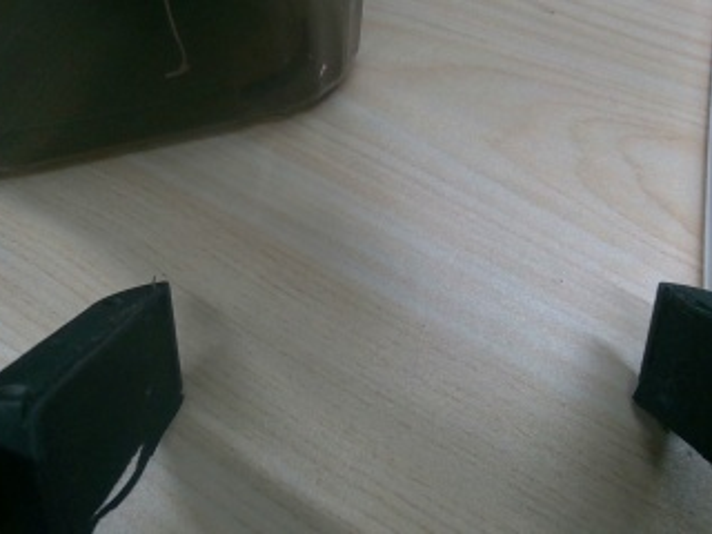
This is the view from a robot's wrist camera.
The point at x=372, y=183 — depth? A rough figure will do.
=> I'd say 5 inches.
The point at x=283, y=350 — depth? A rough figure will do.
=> I'd say 4 inches.
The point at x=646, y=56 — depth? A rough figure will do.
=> I'd say 5 inches.
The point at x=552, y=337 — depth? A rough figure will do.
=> I'd say 4 inches.
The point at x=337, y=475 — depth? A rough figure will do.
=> I'd say 4 inches.
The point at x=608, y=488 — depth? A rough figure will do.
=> I'd say 3 inches.
